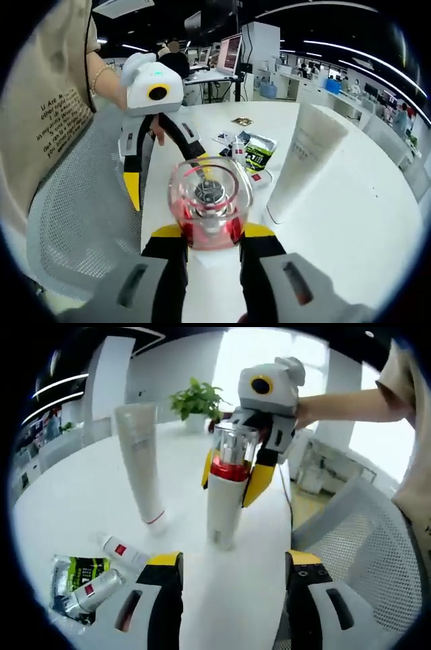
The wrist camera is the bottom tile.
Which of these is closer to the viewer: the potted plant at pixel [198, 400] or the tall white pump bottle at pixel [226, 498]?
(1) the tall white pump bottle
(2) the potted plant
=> 1
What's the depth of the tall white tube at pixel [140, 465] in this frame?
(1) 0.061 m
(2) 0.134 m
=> 2
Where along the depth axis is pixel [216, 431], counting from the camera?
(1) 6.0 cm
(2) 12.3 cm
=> 2
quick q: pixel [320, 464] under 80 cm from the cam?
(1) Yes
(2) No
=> 2
